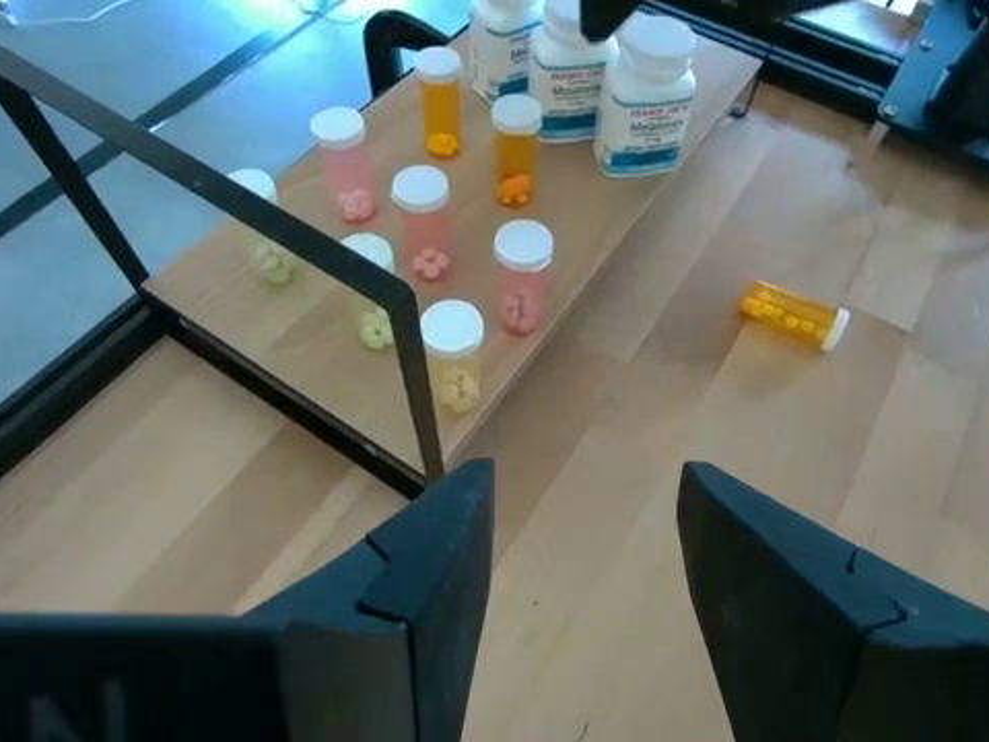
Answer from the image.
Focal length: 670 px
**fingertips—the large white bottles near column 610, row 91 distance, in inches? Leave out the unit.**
13.2

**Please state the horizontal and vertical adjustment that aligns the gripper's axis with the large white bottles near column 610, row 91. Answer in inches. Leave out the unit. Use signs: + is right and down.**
1.4, -3.1

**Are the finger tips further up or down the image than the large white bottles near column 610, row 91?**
down

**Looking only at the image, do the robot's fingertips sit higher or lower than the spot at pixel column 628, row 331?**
lower

